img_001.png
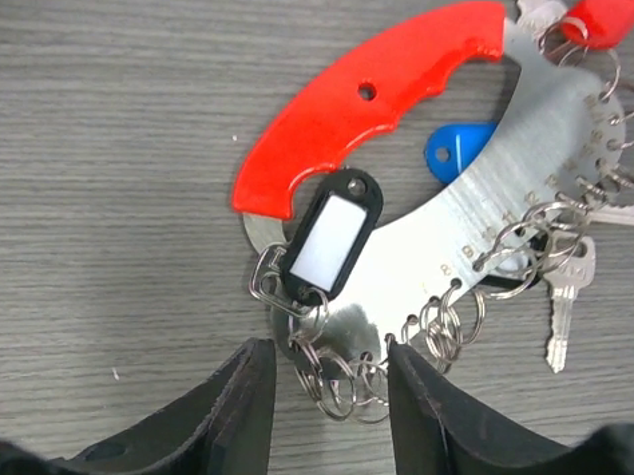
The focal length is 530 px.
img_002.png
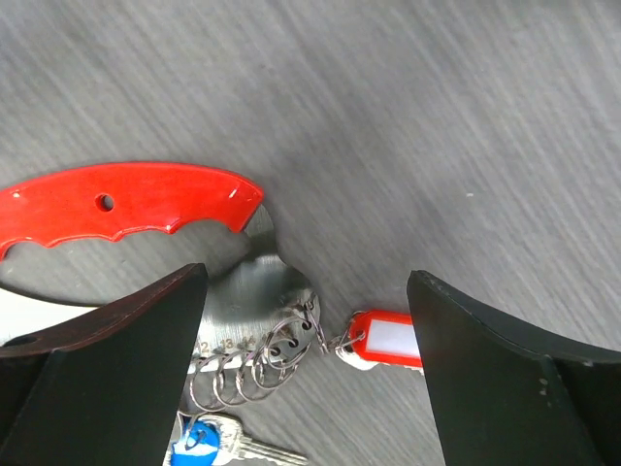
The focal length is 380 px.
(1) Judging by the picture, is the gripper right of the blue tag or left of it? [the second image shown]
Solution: Right.
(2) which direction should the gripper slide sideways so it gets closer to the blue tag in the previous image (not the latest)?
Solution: Right.
